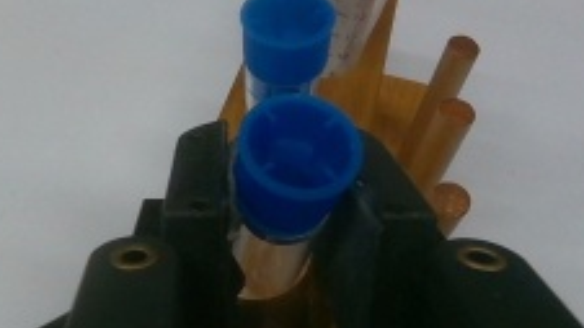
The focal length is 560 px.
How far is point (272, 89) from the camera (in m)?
0.083
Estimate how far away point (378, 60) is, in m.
0.138
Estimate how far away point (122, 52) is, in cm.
27.2
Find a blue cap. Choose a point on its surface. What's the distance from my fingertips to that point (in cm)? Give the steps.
Where the fingertips would meet: at (263, 174), depth ~ 11.2 cm
Blue cap: at (298, 145), depth ~ 8.3 cm
Ahead = object depth - fingertip depth = 8.3 - 11.2 = -2.9 cm
Right of the fingertips ~ 0.3 cm
Down from the fingertips ~ -0.6 cm
Straight-line distance = sqrt(ahead**2 + right**2 + down**2) = sqrt((-2.9)**2 + 0.3**2 + (-0.6)**2) = 3.0 cm
